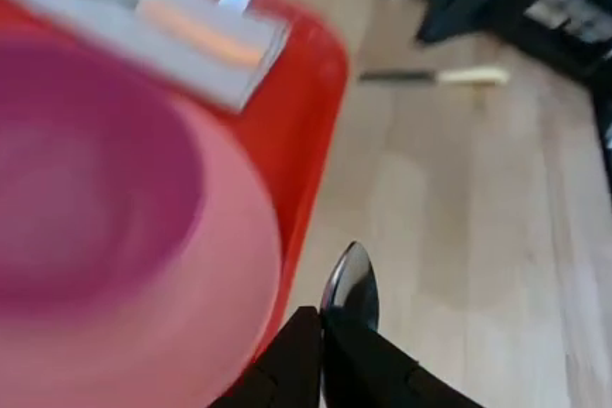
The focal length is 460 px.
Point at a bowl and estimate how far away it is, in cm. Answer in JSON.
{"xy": [11, 161], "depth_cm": 24.6}
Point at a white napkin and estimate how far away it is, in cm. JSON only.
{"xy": [93, 16], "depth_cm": 35.7}
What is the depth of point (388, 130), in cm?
42.5
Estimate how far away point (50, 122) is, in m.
0.255
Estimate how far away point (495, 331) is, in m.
0.353
